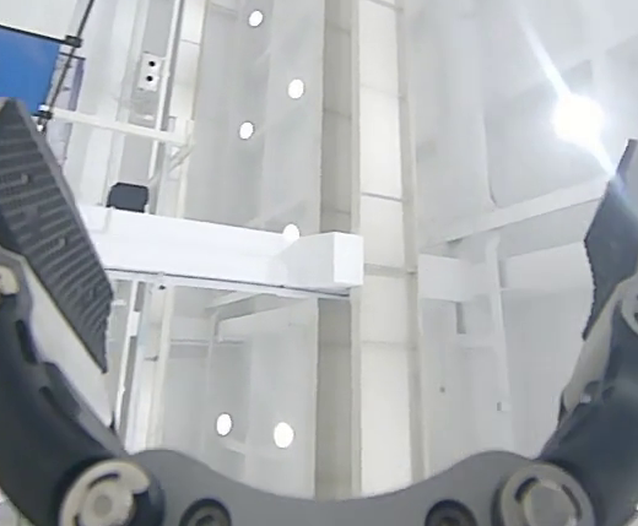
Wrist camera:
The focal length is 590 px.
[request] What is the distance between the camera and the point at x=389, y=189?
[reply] About 5946 millimeters.
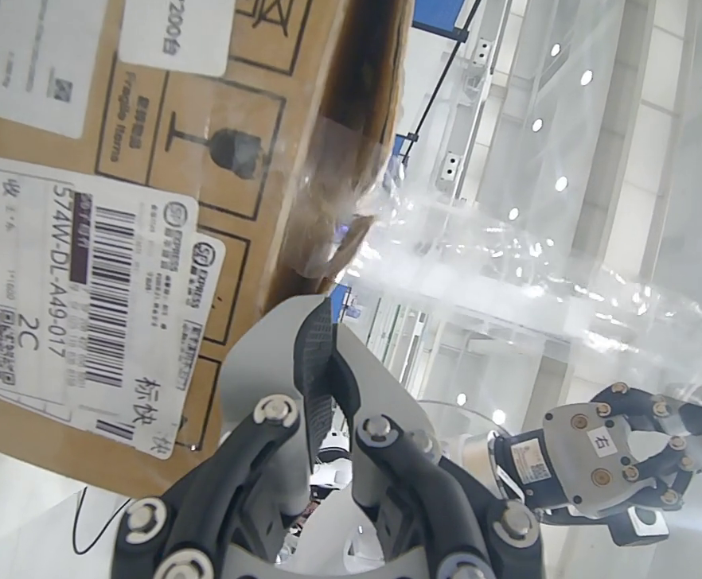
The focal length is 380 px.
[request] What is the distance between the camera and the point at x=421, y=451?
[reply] About 80 millimeters.
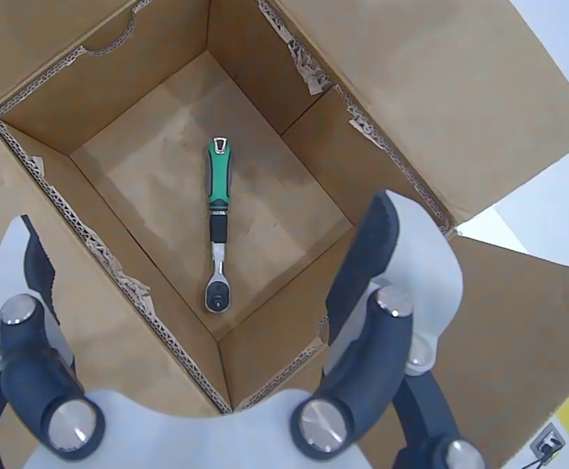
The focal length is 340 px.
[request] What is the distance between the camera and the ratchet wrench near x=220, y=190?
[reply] About 381 millimeters.
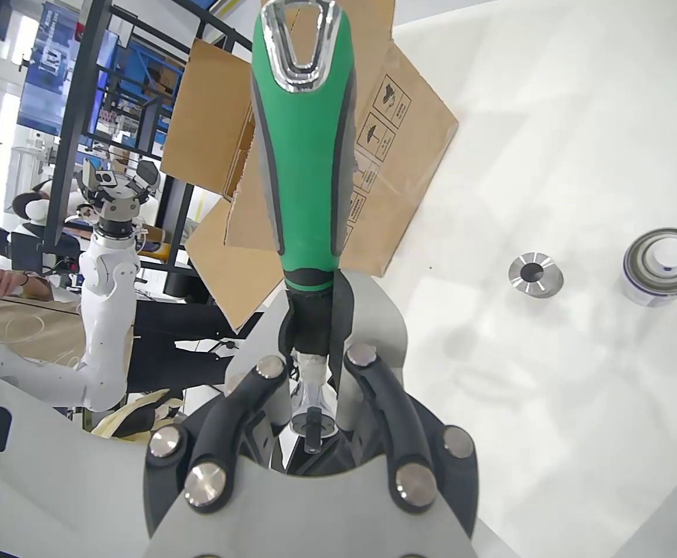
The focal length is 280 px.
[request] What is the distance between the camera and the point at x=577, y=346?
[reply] About 276 millimeters.
